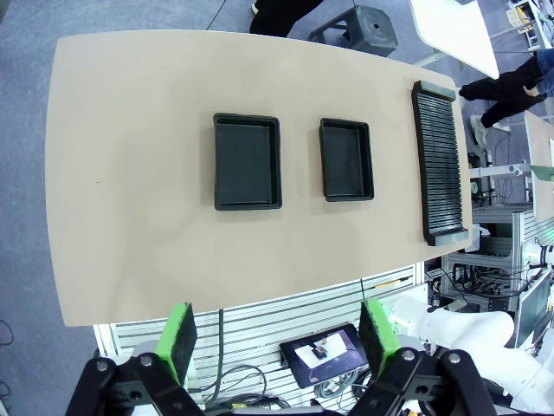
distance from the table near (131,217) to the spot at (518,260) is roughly 1928mm
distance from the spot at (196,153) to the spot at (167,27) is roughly 1205mm
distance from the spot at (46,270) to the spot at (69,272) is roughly 966mm
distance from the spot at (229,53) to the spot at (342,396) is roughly 1045mm
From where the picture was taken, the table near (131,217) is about 547mm away.
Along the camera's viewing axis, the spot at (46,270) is 1161mm out.
